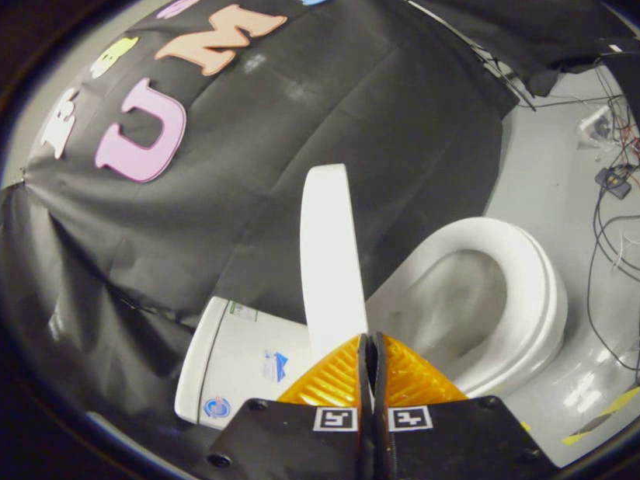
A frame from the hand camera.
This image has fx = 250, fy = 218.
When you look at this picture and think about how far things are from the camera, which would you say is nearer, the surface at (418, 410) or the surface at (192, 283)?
The surface at (418, 410).
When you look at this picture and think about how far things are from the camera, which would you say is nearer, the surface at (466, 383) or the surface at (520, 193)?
The surface at (466, 383).
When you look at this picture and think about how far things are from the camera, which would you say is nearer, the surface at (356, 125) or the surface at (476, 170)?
The surface at (356, 125).
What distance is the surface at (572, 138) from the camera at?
18.5 inches.
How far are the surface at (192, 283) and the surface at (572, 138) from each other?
52.5 inches.
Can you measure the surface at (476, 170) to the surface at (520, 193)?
7.1 inches.
